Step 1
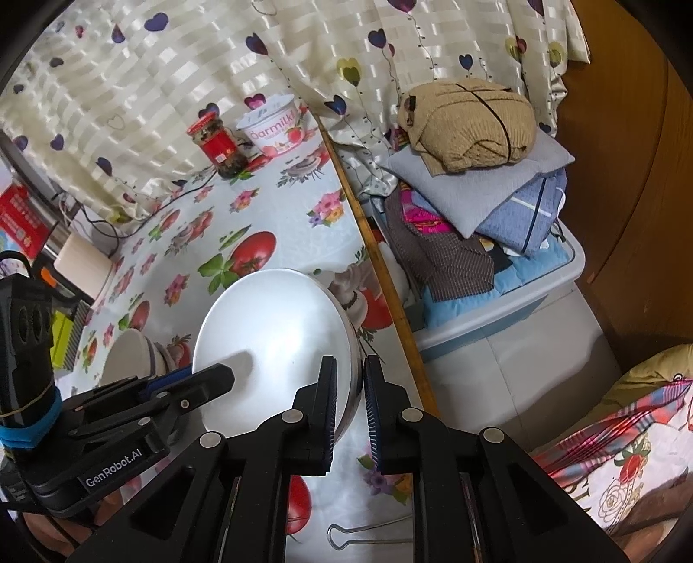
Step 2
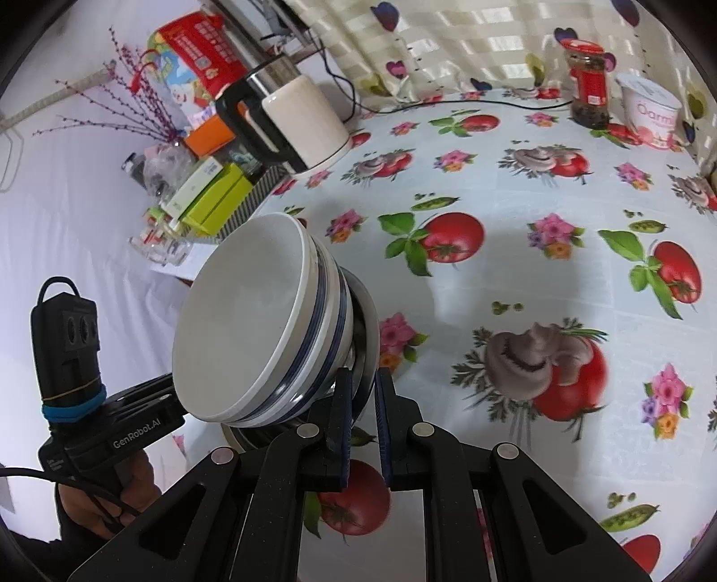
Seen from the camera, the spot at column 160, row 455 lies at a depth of 0.315 meters.
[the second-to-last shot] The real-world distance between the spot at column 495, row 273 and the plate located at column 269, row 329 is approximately 0.482 meters.
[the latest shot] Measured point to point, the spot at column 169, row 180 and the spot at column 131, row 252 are 0.380 meters apart.
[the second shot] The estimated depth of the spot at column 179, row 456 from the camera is 0.293 meters.
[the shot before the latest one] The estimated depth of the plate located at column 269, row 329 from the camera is 0.172 meters.
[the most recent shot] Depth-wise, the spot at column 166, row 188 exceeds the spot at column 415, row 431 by 0.658 meters.
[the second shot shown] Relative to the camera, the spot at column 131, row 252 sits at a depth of 0.812 meters.
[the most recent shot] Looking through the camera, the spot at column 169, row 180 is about 0.673 meters away.
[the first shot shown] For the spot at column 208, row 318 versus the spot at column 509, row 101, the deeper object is the spot at column 509, row 101.
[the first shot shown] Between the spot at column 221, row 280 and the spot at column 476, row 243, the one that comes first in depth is the spot at column 221, row 280.
